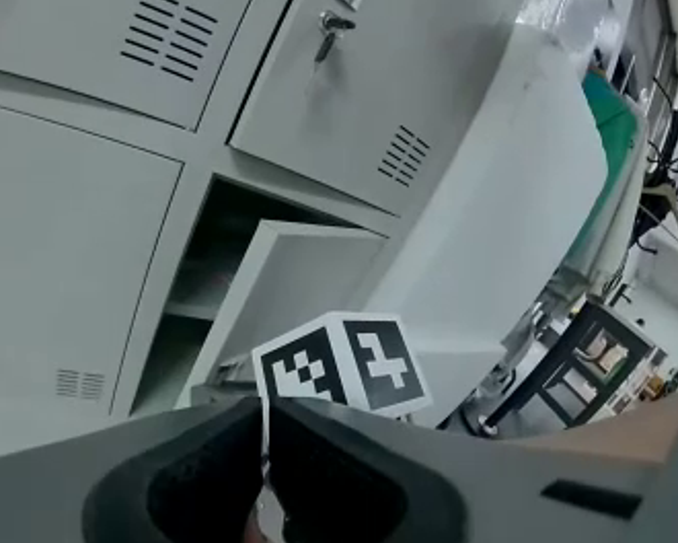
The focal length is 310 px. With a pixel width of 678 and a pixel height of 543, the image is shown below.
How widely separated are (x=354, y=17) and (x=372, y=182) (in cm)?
18.3

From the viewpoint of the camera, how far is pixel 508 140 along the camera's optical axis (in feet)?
1.275

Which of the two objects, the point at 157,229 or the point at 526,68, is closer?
the point at 157,229

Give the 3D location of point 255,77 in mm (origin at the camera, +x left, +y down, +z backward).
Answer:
(70, -179, -245)

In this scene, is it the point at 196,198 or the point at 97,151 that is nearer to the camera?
the point at 97,151

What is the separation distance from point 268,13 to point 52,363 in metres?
0.476

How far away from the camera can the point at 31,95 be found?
0.150m

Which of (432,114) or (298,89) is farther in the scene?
(432,114)

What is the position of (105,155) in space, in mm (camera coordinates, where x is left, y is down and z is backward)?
(203, -103, -211)

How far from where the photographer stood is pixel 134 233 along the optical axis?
26.4 cm

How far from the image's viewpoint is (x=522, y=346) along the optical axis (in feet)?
5.776

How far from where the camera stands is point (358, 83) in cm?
28.6

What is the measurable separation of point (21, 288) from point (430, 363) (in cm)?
63.0

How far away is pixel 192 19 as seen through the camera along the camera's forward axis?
0.619 ft

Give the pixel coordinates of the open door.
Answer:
(305, 299)

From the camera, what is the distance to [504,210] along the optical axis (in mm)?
468

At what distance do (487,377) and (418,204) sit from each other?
1.760 metres

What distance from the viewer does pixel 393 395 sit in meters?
0.171
